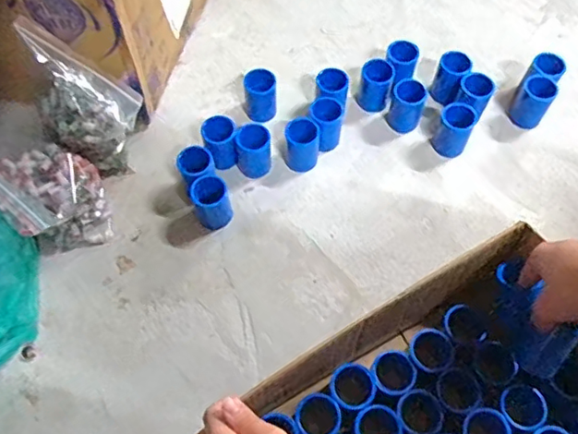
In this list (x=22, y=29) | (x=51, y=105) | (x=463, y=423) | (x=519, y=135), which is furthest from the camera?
(x=519, y=135)

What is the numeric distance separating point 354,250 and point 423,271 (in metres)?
0.077

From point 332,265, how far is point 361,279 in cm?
3.4

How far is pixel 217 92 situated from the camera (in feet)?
2.309

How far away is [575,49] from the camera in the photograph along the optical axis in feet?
2.479

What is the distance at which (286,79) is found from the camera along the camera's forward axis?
71.8 centimetres

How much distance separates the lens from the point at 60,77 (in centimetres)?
55.1

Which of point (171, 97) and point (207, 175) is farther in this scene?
point (171, 97)

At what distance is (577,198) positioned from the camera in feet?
2.127

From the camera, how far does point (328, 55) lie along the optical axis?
739mm

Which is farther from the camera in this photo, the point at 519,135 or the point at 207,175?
the point at 519,135

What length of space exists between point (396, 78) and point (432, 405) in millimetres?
370

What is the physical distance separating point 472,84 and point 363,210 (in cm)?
20.0

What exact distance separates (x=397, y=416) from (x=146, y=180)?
1.203 feet

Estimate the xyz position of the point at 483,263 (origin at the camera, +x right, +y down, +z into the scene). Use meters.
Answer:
(0.169, 0.040, 0.489)

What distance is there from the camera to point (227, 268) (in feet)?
1.976

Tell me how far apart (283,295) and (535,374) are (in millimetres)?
246

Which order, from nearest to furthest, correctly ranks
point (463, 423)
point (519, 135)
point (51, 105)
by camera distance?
point (463, 423) → point (51, 105) → point (519, 135)

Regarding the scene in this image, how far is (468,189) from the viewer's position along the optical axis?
64.9 cm

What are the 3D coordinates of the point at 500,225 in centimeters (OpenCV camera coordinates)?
(23.8, 1.0, 63.2)

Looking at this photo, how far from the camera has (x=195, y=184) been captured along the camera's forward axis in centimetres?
59.7

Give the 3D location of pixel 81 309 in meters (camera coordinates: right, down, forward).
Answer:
(-0.212, 0.095, 0.576)

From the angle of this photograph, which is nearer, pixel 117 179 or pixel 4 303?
pixel 4 303
